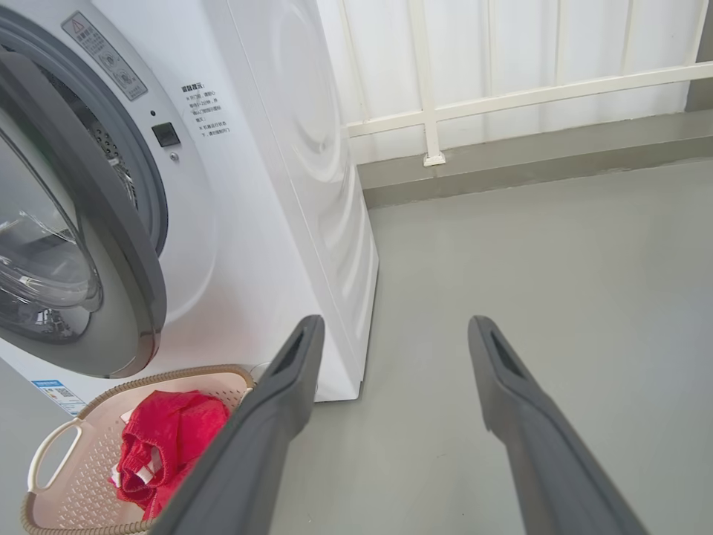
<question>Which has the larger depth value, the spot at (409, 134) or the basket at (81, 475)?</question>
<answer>the spot at (409, 134)</answer>
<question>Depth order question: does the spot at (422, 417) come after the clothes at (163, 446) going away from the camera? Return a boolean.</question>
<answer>true</answer>
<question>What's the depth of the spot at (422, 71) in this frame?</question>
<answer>125.2 cm</answer>
